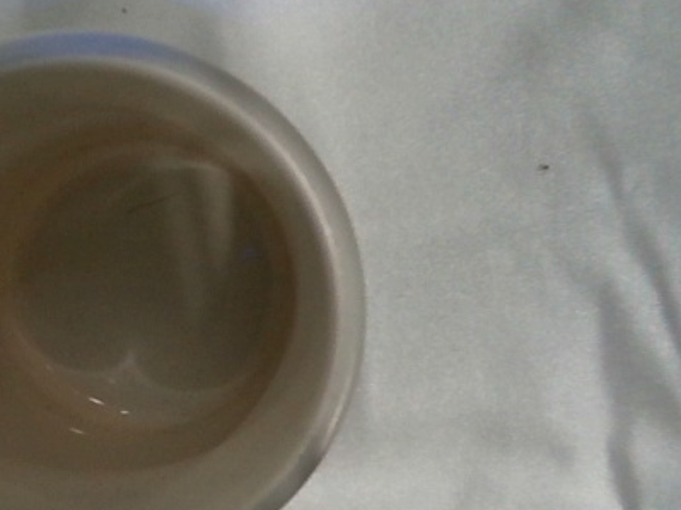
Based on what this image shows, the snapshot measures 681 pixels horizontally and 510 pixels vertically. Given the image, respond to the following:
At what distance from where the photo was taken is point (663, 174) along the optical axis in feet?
0.721

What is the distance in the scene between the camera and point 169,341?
18.8 centimetres

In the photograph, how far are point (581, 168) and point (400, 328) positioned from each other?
7.5cm

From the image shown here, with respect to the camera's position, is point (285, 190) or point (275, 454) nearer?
point (275, 454)

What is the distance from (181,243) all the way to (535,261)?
4.29 inches

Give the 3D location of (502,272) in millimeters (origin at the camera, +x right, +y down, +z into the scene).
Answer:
(50, 6, 211)

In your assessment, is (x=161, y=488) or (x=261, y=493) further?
(x=161, y=488)

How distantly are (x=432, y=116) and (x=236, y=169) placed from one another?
0.062 metres

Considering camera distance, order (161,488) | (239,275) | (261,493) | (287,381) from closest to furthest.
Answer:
(261,493)
(161,488)
(287,381)
(239,275)

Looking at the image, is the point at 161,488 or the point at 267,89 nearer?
the point at 161,488

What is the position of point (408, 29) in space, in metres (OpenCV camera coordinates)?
(0.020, -0.067, 0.205)

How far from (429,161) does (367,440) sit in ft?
0.290

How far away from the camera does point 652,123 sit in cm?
21.9

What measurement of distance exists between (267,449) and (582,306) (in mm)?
126

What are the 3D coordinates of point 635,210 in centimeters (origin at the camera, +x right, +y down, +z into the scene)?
(9.2, -1.3, 21.8)

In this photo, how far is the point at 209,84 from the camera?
188mm

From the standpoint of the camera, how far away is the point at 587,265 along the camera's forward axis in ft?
0.709

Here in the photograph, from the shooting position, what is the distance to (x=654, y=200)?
21.9cm

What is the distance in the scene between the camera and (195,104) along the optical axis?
0.182 meters

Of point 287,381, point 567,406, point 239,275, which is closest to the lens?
point 287,381

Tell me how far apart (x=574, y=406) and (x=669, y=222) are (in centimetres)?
6.6

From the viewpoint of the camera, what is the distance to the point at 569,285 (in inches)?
8.47

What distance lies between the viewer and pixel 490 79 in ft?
0.687
